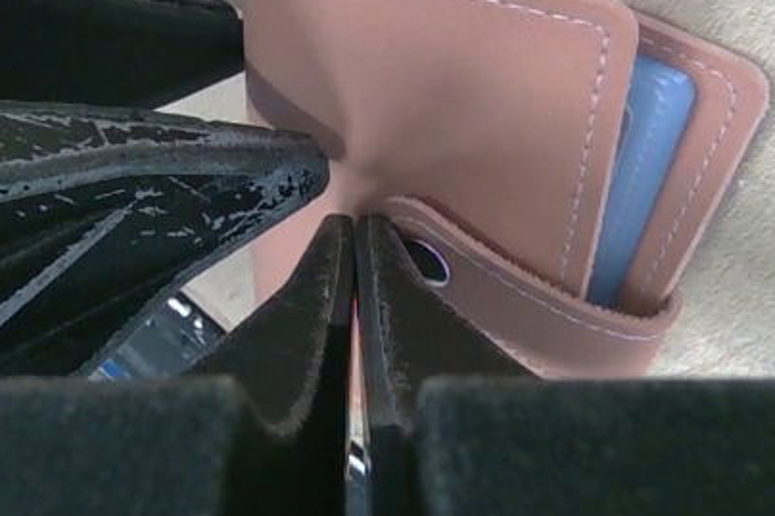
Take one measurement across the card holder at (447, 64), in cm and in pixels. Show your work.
True size ≈ 7.6 cm
Edge pixels: (247, 78), (693, 243)
Size in pixels = √((693 - 247)² + (243 - 78)²) = 476 px
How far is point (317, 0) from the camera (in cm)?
12.7
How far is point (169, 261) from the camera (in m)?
0.126
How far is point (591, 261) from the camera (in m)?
0.120
